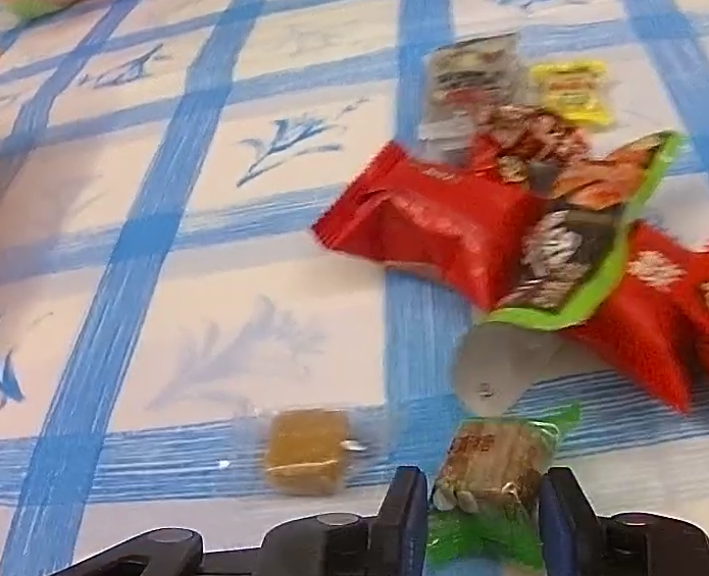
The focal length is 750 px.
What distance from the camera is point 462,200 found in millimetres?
230

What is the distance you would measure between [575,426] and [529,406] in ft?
0.05

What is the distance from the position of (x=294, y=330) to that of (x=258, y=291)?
0.03 m

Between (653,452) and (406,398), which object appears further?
(406,398)

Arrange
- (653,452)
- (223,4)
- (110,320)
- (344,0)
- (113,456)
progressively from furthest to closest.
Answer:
1. (223,4)
2. (344,0)
3. (110,320)
4. (113,456)
5. (653,452)

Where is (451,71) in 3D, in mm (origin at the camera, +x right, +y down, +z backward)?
(39, -90, -307)

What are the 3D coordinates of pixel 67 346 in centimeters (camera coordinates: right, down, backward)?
(-10.6, 2.1, -26.7)

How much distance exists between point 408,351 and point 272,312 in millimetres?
52

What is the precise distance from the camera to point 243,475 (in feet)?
0.68

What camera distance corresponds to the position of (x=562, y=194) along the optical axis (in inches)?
8.37

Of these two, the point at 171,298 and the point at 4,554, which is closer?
the point at 4,554

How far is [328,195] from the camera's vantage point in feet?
0.97

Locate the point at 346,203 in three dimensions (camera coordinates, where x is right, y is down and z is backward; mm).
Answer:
(-3, -27, -246)

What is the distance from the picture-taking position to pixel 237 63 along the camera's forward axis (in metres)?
0.40

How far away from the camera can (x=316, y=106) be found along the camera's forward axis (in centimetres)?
35.2

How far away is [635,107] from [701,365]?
0.508 ft

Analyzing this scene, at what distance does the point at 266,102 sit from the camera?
14.45 inches

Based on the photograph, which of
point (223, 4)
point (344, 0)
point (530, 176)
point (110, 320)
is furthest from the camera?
point (223, 4)

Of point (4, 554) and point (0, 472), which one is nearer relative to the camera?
point (4, 554)

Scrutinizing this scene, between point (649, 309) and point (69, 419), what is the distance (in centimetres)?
18.3

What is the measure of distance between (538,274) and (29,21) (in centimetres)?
58.5

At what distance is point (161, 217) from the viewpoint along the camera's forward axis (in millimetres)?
314

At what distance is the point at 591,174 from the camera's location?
8.38 inches
